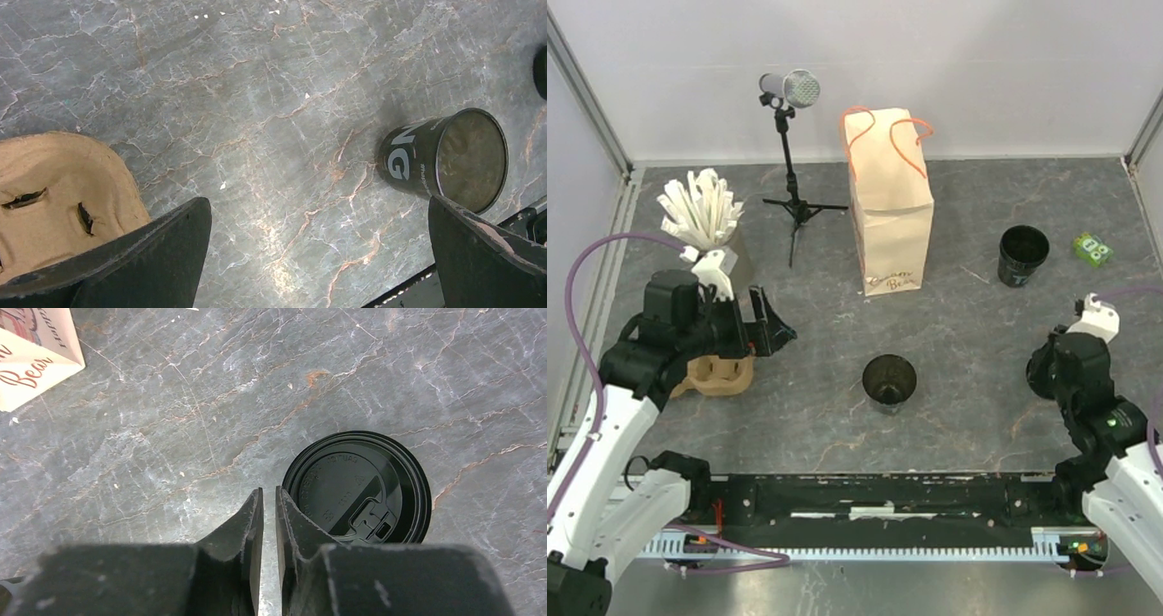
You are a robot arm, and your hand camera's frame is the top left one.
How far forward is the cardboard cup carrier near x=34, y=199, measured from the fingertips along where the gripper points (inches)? 1.4 inches forward.
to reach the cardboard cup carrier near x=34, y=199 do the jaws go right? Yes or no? no
